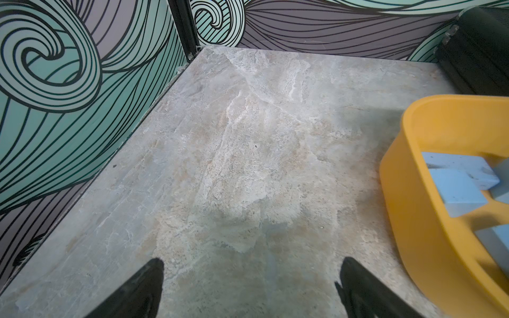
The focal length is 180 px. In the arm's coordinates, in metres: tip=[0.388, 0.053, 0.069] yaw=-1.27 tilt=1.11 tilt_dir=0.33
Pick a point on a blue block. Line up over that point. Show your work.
Blue block: pixel (449, 187)
Going straight down, the gripper lands at: (256, 277)
Error right in the image ≈ 0.163 m
Error up in the image ≈ 0.055 m
Image right, in the arm's axes = (cos(yaw), sin(yaw)) = (cos(-1.27), sin(-1.27)) = (0.296, -0.955)
Image up, in the arm's axes = (-sin(yaw), cos(yaw)) = (0.955, 0.296)
Move = error right · image right + error up · image up = 0.163 · (0.296, -0.955) + 0.055 · (0.955, 0.296) = (0.101, -0.139) m
Target = tip + move = (0.388, 0.053) + (0.101, -0.139) = (0.489, -0.086) m
Distance to move = √(0.101² + (-0.139)²) = 0.172 m
Already lined up (within 0.02 m)? 0.172 ≥ 0.02, so no
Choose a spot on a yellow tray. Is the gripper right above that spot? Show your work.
Yellow tray: pixel (449, 124)
Going straight down, the gripper lands at: (256, 277)
Error right in the image ≈ 0.186 m
Error up in the image ≈ 0.110 m
Image right, in the arm's axes = (cos(yaw), sin(yaw)) = (cos(-1.27), sin(-1.27)) = (0.296, -0.955)
Image up, in the arm's axes = (-sin(yaw), cos(yaw)) = (0.955, 0.296)
Move = error right · image right + error up · image up = 0.186 · (0.296, -0.955) + 0.110 · (0.955, 0.296) = (0.160, -0.145) m
Target = tip + move = (0.388, 0.053) + (0.160, -0.145) = (0.548, -0.092) m
Distance to move = √(0.160² + (-0.145)²) = 0.216 m
Lined up (within 0.02 m)? 0.216 ≥ 0.02, so no
